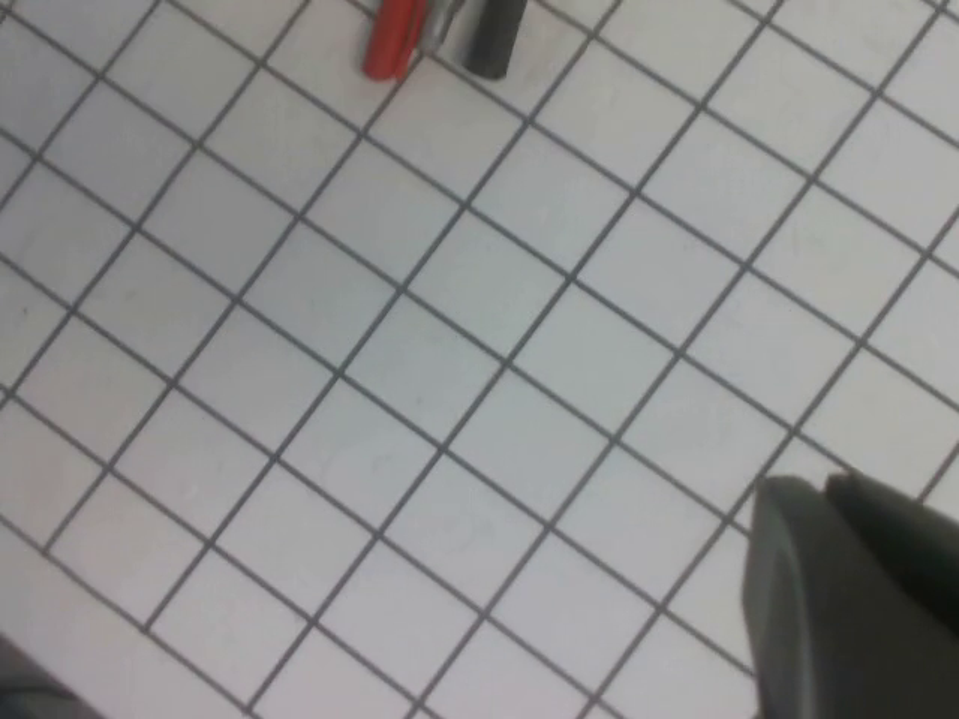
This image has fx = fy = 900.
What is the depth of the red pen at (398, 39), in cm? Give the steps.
Actual span ≈ 1.8 cm
Opposite edges: (372, 31), (416, 45)
Span in the image = sqrt((416 - 372)^2 + (45 - 31)^2) = 46 px
Distance = focal length * actual span / span in the image = 900 * 1.8 / 46 = 35.2 cm
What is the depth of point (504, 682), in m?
0.333
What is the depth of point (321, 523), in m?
0.344
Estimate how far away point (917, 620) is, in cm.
8.0
